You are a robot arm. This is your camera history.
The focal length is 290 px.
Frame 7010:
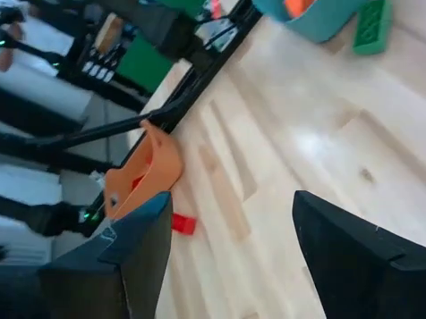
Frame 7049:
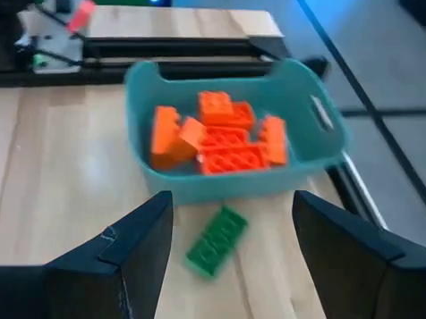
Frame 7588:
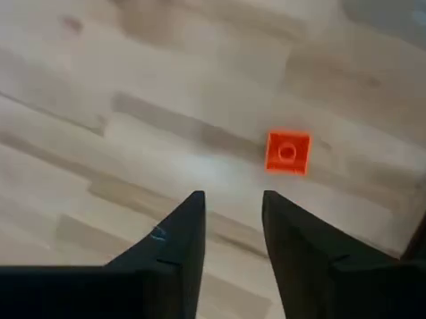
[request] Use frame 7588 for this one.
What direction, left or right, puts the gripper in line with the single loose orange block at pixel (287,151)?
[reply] For the single loose orange block at pixel (287,151), it's right.
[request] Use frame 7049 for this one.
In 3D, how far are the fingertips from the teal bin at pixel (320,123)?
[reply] Roughly 9.5 in.
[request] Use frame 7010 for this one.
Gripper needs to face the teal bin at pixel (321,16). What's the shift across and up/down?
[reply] Shift 5.1 in right and 3.7 in up.
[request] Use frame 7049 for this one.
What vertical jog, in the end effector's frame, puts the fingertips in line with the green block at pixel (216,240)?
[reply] Go 4.3 in down.
